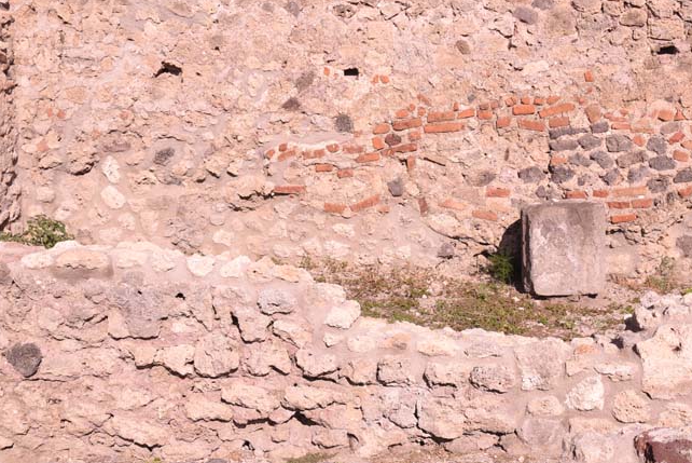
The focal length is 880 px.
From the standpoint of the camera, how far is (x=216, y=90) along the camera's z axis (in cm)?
677

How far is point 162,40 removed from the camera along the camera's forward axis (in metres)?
6.71

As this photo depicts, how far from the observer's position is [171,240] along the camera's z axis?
691 centimetres

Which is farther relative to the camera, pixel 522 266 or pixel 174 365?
pixel 522 266

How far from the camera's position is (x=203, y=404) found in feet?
14.8

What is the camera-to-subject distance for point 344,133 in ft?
22.6

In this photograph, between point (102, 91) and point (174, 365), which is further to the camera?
point (102, 91)

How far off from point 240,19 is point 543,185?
2.71 m

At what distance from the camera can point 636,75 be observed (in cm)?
684

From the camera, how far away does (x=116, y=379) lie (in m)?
4.54

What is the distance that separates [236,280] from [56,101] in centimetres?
299

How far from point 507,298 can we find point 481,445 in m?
2.26

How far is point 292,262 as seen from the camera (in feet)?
22.6

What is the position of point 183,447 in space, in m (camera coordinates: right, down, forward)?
(-0.82, 1.10, 4.54)

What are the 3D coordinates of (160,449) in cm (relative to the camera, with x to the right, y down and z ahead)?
(-95, 111, 456)

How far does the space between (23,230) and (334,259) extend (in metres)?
2.34

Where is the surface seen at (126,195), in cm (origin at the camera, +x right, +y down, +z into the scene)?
(-168, -28, 682)

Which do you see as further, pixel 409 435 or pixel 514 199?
pixel 514 199

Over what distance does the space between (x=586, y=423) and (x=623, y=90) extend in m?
3.49

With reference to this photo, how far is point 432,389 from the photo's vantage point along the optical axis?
4324 millimetres

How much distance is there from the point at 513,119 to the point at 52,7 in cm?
361
